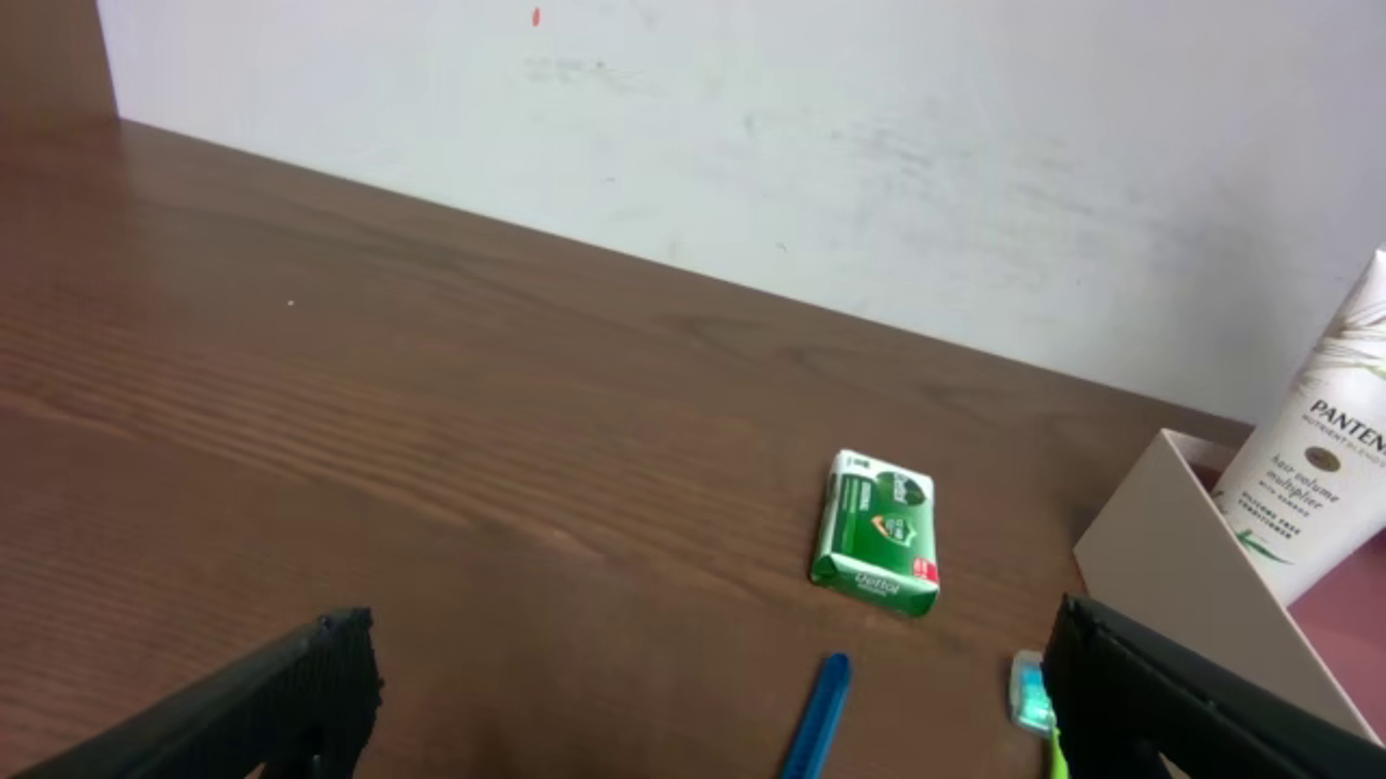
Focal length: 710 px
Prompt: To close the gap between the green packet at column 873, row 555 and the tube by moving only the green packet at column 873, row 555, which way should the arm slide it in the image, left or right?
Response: right

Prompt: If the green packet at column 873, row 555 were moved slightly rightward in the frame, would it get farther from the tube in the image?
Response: no

